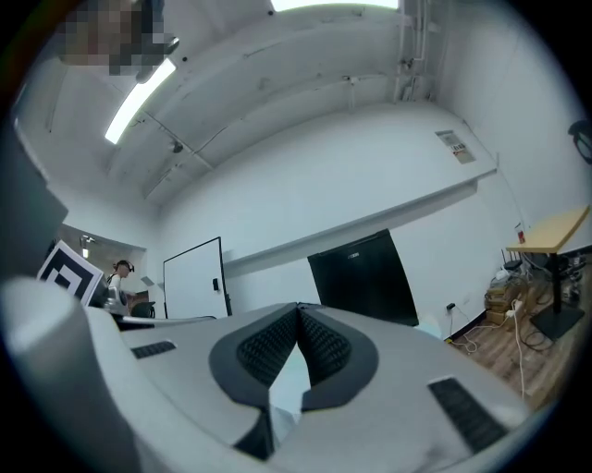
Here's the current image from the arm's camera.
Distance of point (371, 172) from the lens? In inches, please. 47.6 in
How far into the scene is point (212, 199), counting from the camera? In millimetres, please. 1761 mm
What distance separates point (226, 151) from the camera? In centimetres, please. 178.9 cm
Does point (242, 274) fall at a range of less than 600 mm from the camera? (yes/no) no
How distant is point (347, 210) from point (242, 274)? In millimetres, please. 1278 mm
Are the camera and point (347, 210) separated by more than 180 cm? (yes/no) no
